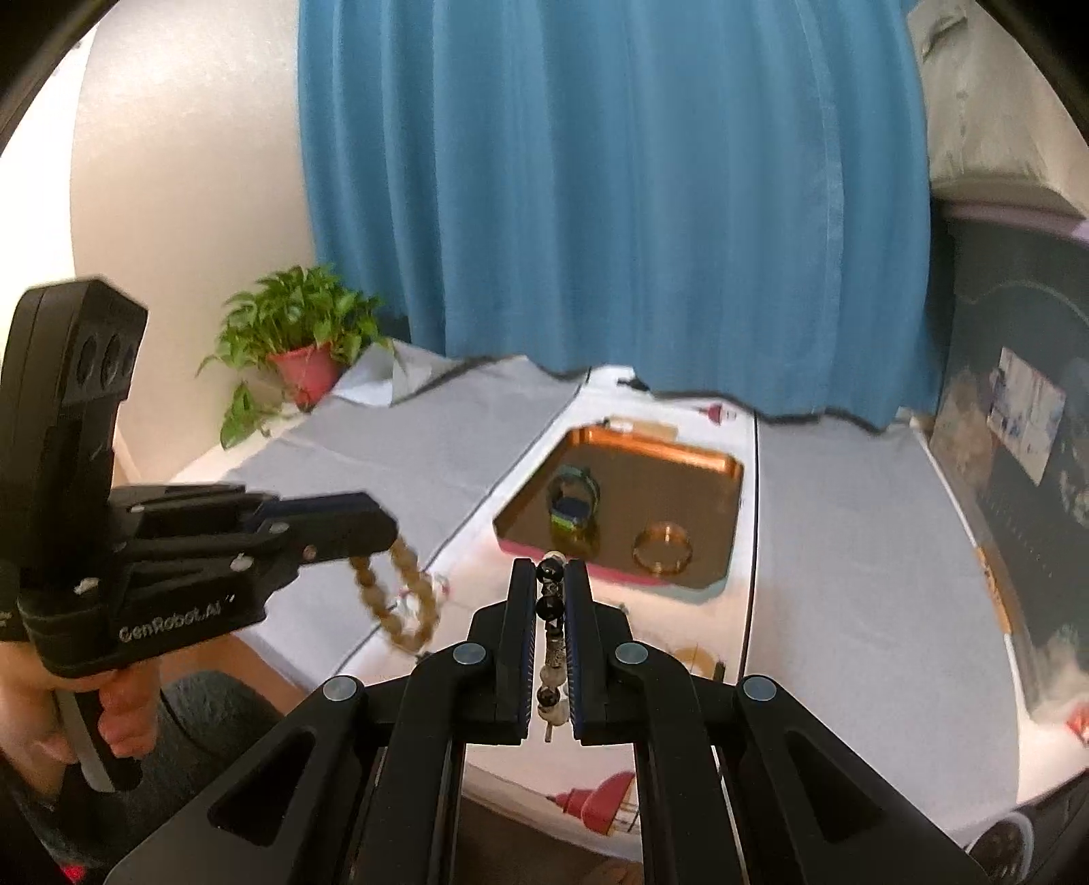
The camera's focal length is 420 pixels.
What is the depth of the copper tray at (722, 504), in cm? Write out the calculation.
True span ~ 25.8 cm
Edge pixels: (523, 484), (736, 523)
Apparent span = sqrt((736 - 523)**2 + (523 - 484)**2) = 217 px
Distance from the camera = focal length * true span / apparent span = 420 * 25.8 / 217 = 49.9 cm
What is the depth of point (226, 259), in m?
0.624
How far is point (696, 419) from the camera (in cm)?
65.0
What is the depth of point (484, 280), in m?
0.767
